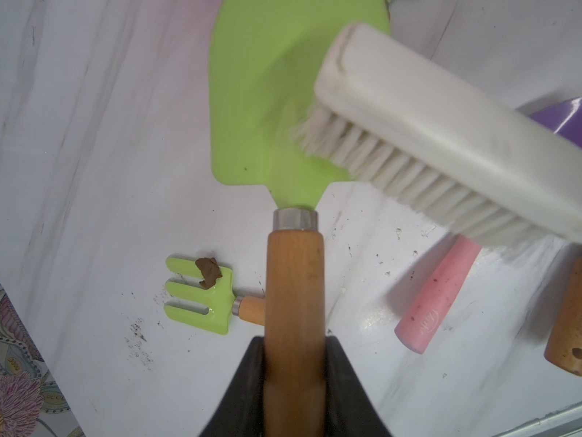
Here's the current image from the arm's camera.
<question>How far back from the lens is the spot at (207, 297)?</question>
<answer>Approx. 273 mm</answer>
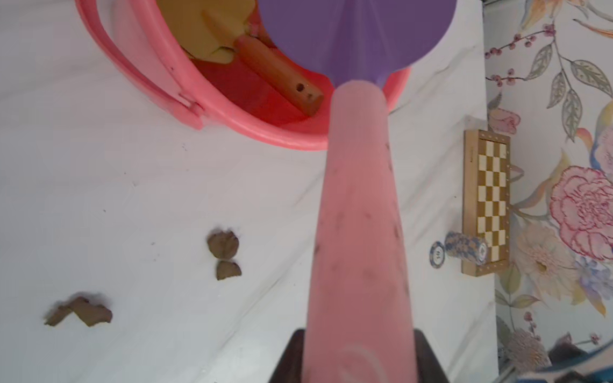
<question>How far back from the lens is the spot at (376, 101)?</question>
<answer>Approx. 108 mm</answer>
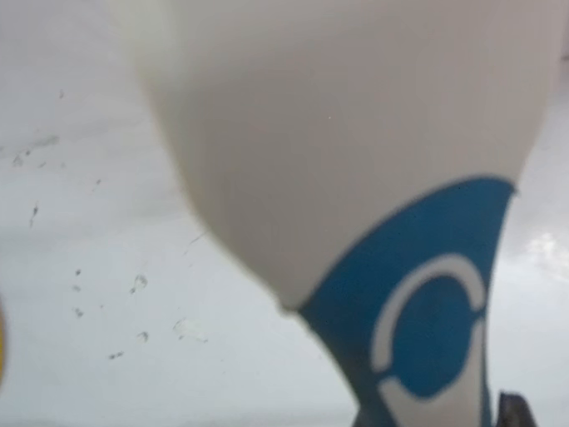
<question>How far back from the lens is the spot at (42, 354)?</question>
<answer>Approx. 274 mm</answer>
